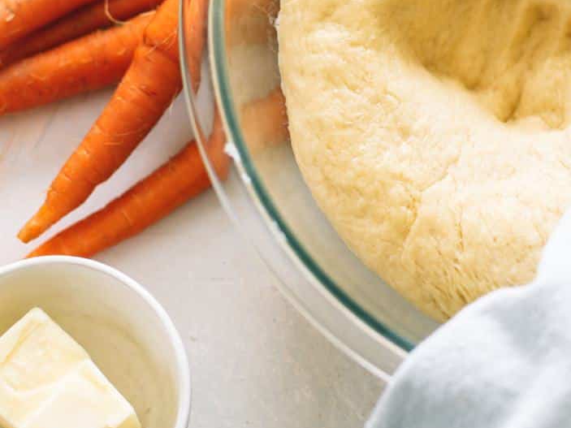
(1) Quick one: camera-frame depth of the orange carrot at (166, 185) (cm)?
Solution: Its depth is about 65.5 cm.
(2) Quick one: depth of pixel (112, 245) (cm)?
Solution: Its depth is about 65.7 cm.
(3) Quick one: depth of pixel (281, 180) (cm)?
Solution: Its depth is about 60.7 cm.
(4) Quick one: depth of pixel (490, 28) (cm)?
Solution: Its depth is about 61.6 cm.
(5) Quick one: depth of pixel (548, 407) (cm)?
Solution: Its depth is about 51.3 cm.
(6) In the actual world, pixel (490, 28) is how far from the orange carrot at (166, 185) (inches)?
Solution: It's about 5.3 in.
